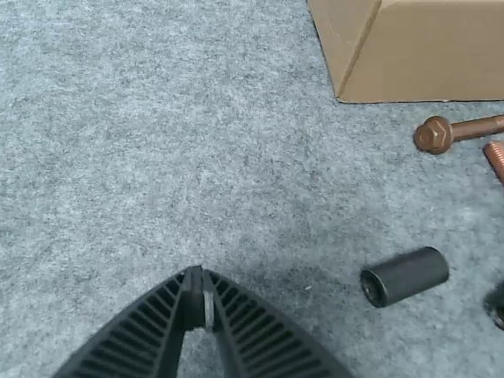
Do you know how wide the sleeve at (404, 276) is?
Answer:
0.7 inches
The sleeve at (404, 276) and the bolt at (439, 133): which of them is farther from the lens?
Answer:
the bolt
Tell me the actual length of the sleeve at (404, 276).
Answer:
1.5 inches
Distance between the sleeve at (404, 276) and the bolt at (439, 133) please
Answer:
3.4 inches
